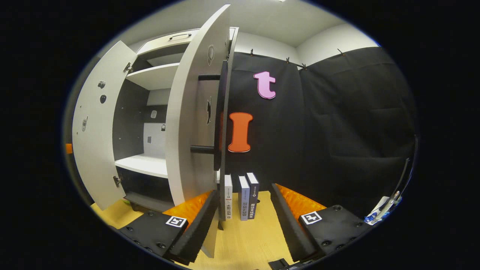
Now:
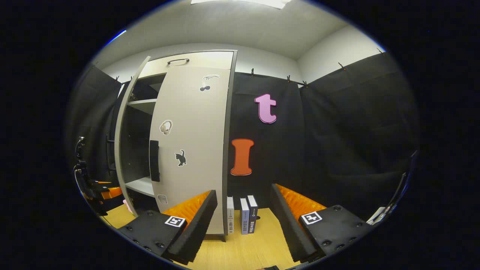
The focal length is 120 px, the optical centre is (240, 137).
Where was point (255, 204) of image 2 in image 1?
[255, 181]
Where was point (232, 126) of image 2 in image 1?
[230, 100]
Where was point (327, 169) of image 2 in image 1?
[328, 149]
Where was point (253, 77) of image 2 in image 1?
[252, 56]
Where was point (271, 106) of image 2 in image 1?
[270, 82]
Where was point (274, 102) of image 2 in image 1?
[273, 80]
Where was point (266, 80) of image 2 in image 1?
[265, 59]
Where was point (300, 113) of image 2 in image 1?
[300, 92]
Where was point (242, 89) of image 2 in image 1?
[241, 66]
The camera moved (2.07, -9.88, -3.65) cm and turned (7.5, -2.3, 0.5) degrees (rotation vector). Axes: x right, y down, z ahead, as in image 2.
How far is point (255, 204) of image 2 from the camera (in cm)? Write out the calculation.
Match in image 1: (255, 181)
Lens distortion: too large to triangulate
Depth by eye ≈ 53.4 cm
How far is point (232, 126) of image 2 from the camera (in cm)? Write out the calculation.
Match in image 1: (230, 100)
Lens distortion: too large to triangulate
Depth by eye ≈ 95.3 cm
